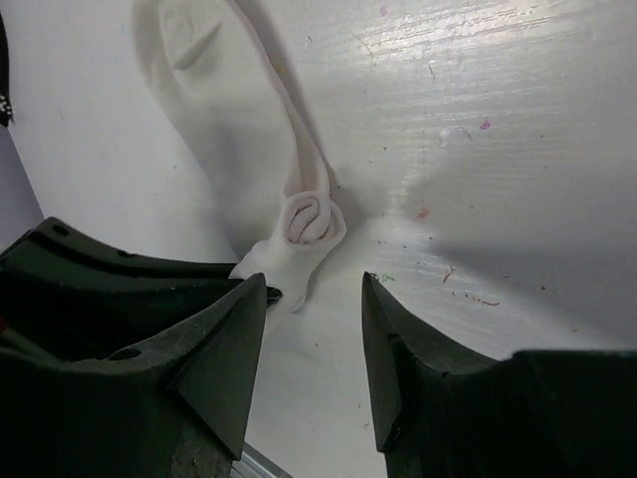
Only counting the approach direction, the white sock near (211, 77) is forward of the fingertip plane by 111 millimetres.
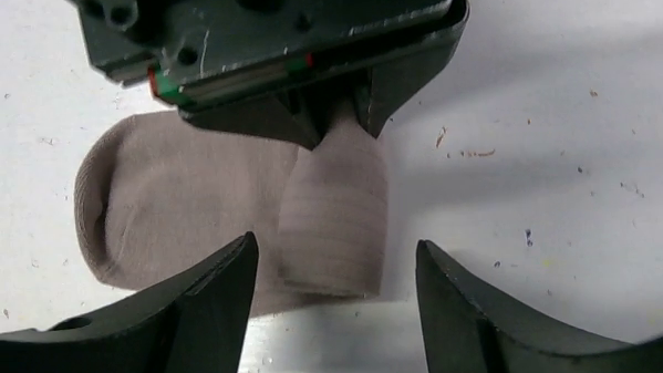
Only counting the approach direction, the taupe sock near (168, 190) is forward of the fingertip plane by 35 millimetres.
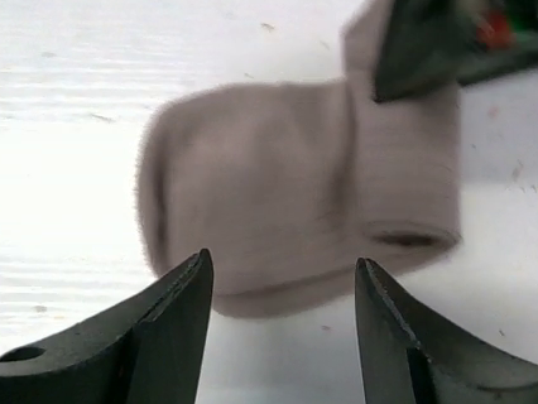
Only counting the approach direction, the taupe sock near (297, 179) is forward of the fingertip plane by 52 millimetres.
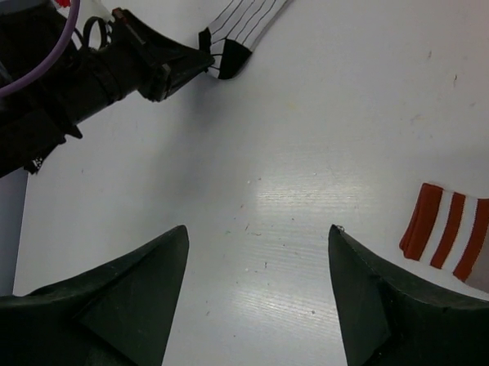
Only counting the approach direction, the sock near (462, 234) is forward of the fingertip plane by 72 millimetres.
